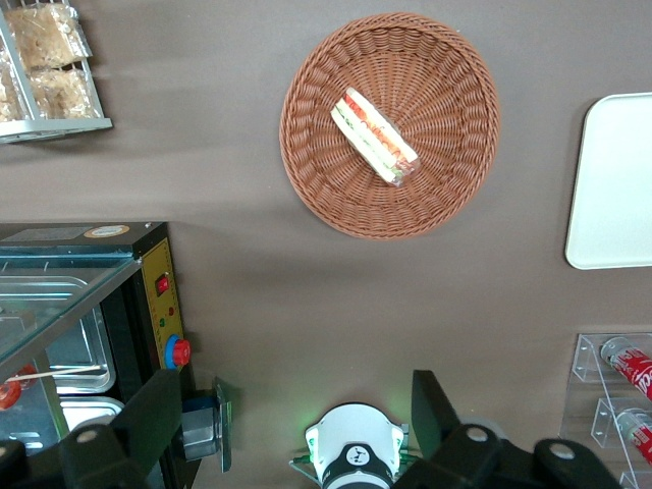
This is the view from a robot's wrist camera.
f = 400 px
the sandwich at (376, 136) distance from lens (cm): 49
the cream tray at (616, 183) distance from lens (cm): 60
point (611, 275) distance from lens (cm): 65
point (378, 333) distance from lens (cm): 70
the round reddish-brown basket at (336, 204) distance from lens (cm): 59
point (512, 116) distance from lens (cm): 57
